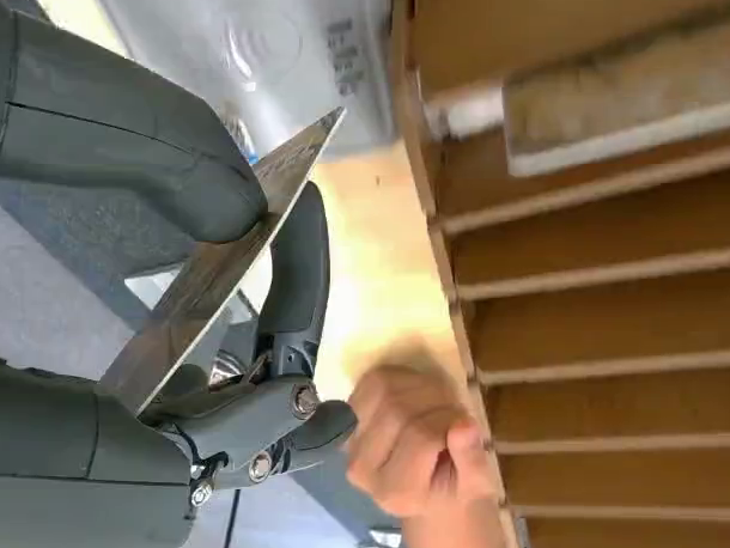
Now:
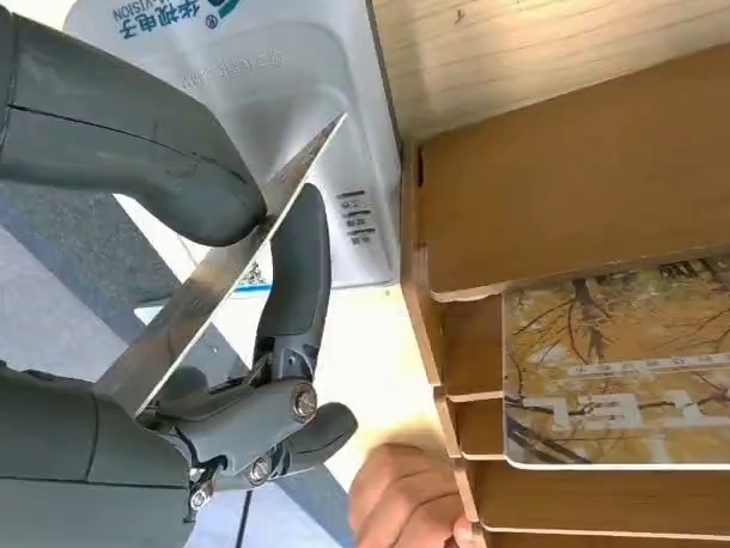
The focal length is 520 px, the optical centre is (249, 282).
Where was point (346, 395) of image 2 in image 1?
[336, 306]
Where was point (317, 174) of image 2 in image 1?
[301, 1]
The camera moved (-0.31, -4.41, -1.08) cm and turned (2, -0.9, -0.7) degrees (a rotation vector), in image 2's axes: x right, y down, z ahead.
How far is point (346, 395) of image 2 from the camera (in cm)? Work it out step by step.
Match in image 1: (336, 306)
Lens distortion: small
With the camera's turn undone = (336, 306) rotated by (-2, 0.9, 0.7) degrees = (344, 325)
Shift in y = 325 - 395 = -70 px
Pixels from centre = 325 - 282 = 43 px
Depth = (focal length · move down - pixels from centre · move ahead) / shift = (520 · (-4.41) - 43 · (-1.08)) / (-70) = (-2293.2 - (-46.44)) / (-70) = -2246.76 / (-70) = 32.1 cm
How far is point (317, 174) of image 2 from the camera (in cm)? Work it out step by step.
Match in image 1: (301, 1)
Lens distortion: small
With the camera's turn undone = (301, 1) rotated by (-2, 0.9, 0.7) degrees = (312, 24)
Shift in y = 24 - 174 = -150 px
Pixels from centre = 24 - 282 = -258 px
Depth = (focal length · move down - pixels from centre · move ahead) / shift = (520 · (-4.41) - (-258) · (-1.08)) / (-150) = (-2293.2 - 278.64) / (-150) = -2571.84 / (-150) = 17.1 cm
